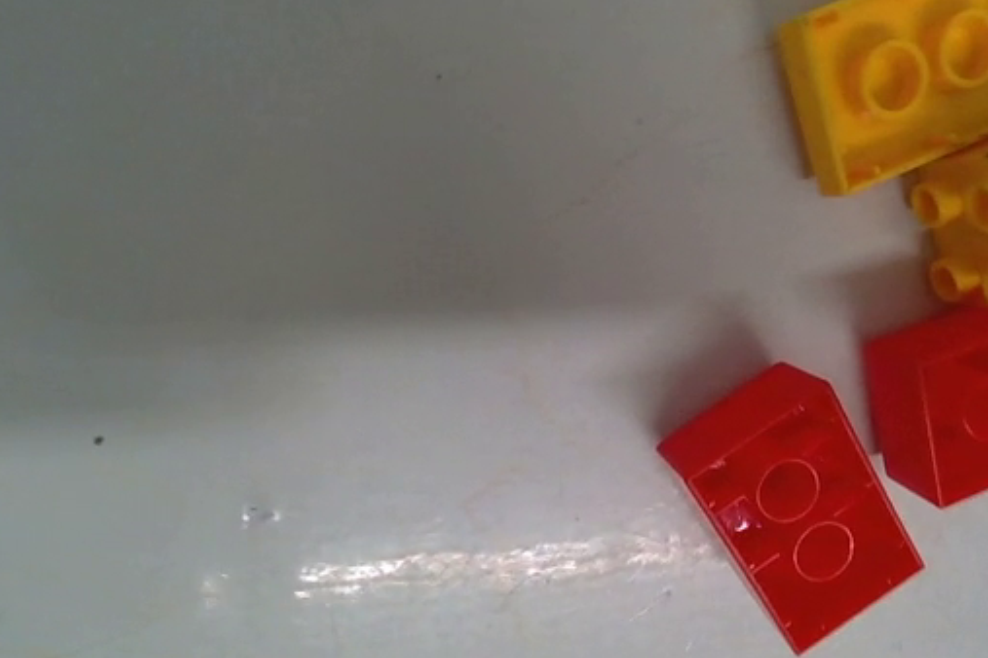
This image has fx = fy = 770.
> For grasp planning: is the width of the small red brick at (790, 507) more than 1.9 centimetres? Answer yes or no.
Yes.
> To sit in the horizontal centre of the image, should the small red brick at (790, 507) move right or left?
left
